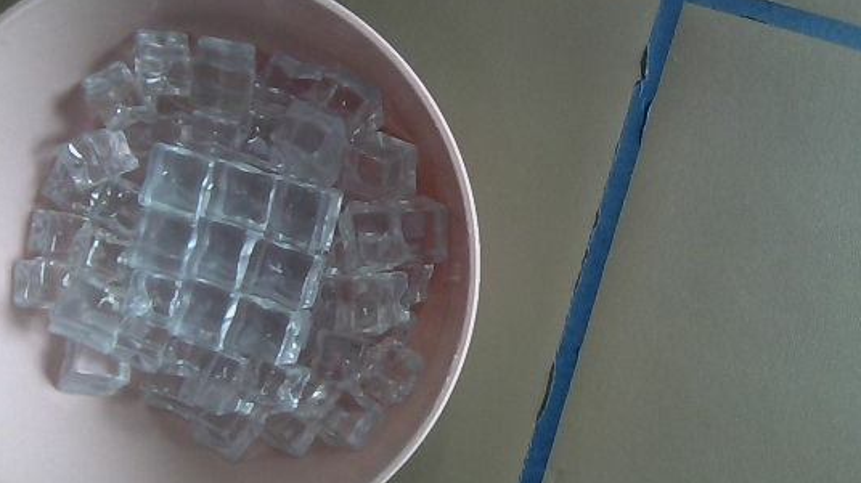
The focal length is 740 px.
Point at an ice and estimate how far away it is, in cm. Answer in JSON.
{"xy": [89, 371], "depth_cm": 29.7}
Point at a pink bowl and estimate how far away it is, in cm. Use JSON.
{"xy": [110, 474], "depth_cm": 28.5}
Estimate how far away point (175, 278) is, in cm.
29.0
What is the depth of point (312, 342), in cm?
29.4
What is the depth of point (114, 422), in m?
0.302
